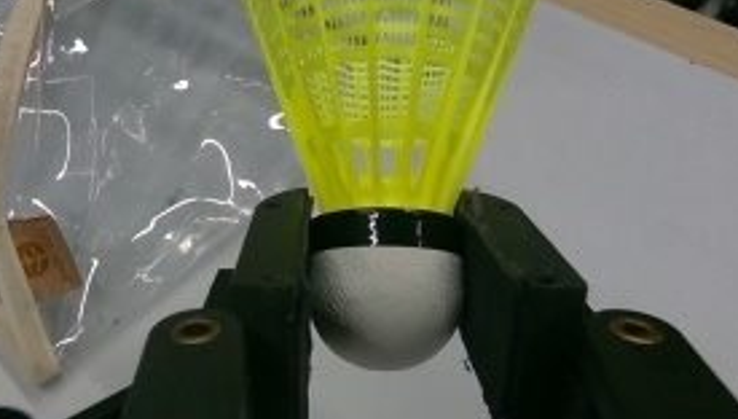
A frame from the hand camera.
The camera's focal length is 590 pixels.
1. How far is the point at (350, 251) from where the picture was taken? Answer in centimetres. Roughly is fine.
8cm
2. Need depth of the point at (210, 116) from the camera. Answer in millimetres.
296mm
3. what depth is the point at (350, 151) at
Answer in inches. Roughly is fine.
3in
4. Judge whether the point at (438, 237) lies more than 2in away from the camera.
yep
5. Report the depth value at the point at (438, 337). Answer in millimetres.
87mm
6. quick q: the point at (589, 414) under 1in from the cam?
nope
